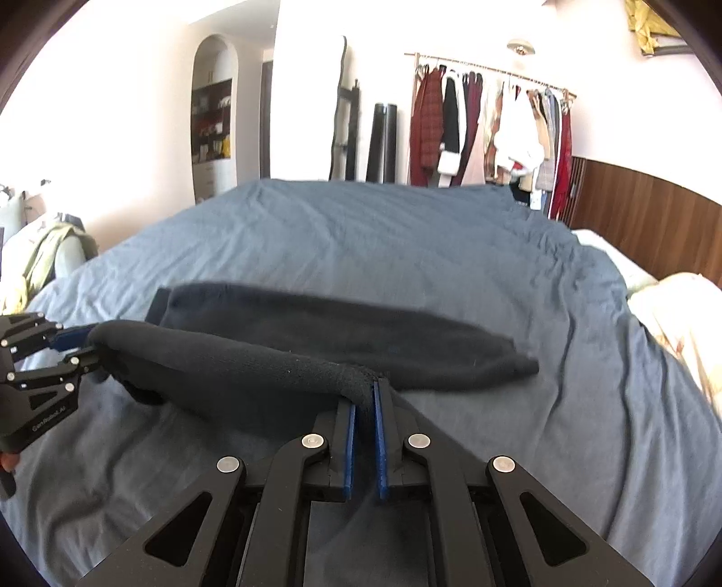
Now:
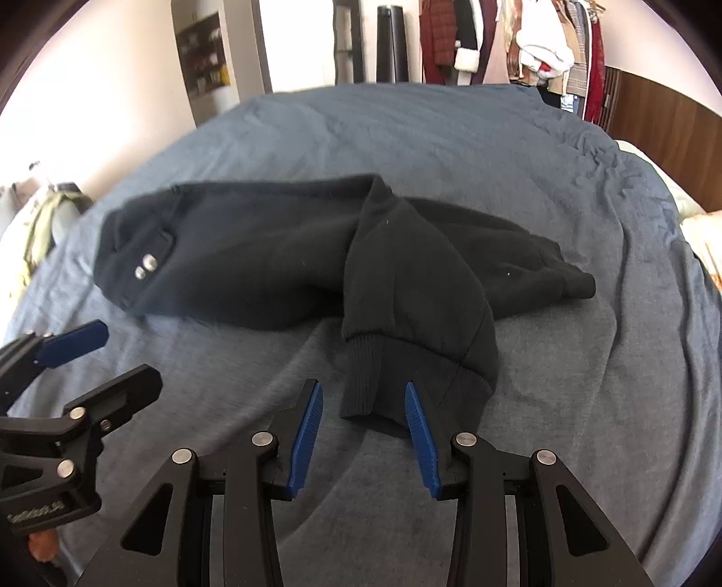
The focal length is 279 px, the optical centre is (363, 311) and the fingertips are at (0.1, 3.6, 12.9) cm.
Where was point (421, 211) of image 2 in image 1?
[411, 319]
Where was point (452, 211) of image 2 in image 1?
[431, 320]
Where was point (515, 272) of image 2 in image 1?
[477, 361]
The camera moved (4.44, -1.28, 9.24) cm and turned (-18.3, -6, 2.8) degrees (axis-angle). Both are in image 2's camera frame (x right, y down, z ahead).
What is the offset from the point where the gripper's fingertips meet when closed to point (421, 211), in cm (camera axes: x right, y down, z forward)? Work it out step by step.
Match in image 1: (411, 319)
Lens distortion: too large to triangulate
Depth by eye ~ 25.1 cm
Right of the camera ~ 5.5 cm
Down from the camera ~ -9.5 cm
Offset = (right, down, depth) - fingertips = (5.5, -9.5, 25.1) - (0.1, 3.6, 12.9) = (5.4, -13.1, 12.2) cm
Between the fingers? no
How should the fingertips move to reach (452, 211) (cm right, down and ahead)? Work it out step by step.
Match in image 1: (431, 320)
Lens distortion: too large to triangulate
Depth by eye ~ 25.0 cm
Right of the camera ~ 8.6 cm
Down from the camera ~ -9.7 cm
Offset = (right, down, depth) - fingertips = (8.6, -9.7, 25.0) - (0.1, 3.6, 12.9) = (8.5, -13.3, 12.1) cm
Between the fingers? no
